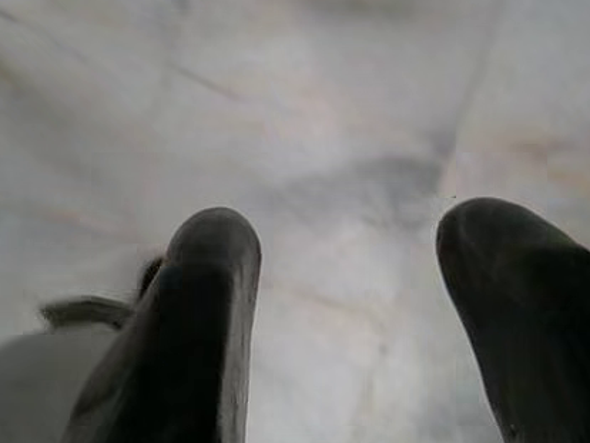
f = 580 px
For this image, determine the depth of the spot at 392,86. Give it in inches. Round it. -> 25 in
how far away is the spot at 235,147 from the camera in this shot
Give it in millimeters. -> 624 mm
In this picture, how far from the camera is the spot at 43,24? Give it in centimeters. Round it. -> 61 cm
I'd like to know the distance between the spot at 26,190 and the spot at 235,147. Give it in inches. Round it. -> 9 in
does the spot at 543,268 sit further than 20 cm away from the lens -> No
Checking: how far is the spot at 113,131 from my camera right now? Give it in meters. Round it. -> 0.61 m
